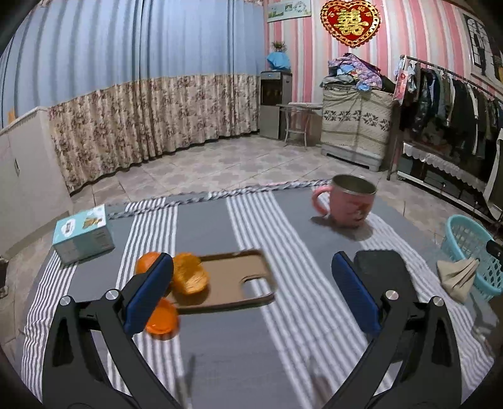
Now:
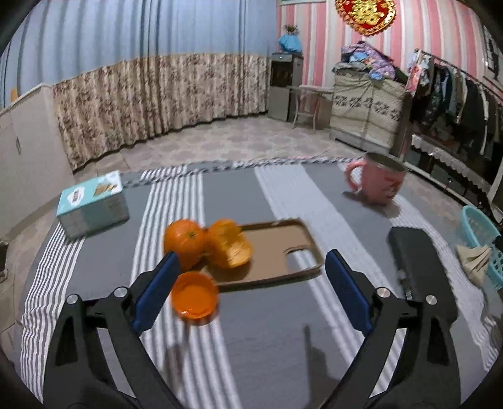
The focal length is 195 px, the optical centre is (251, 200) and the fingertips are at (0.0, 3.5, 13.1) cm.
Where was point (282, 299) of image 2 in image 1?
[234, 323]
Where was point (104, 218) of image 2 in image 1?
[93, 247]
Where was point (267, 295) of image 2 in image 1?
[222, 318]
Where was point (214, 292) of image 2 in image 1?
[174, 314]
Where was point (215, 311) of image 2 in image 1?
[175, 329]
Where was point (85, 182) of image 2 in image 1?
[76, 214]
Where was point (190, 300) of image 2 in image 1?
[157, 319]
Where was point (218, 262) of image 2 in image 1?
[180, 289]
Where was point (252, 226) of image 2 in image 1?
[215, 256]
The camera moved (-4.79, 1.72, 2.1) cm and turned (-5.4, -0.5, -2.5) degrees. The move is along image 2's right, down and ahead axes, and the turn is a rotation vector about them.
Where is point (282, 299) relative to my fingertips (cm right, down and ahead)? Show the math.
Same point in image 1: (234, 323)
Lens distortion: too large to triangulate
Estimated depth ≈ 15.5 cm
Right of the camera ≈ 2.8 cm
Down from the camera ≈ 8.8 cm
From the fingertips = (right, down, depth) − fingertips = (2.8, 8.8, 15.5) − (0.0, 3.5, 13.1) = (2.8, 5.3, 2.4) cm
Between the fingers? no
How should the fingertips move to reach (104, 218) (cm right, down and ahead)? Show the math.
Same point in image 1: (93, 247)
Lens distortion: too large to triangulate
Estimated depth ≈ 20.4 cm
Right of the camera ≈ -19.5 cm
Down from the camera ≈ 2.4 cm
From the fingertips = (right, down, depth) − fingertips = (-19.5, 2.4, 20.4) − (0.0, 3.5, 13.1) = (-19.5, -1.1, 7.3) cm
Between the fingers? no
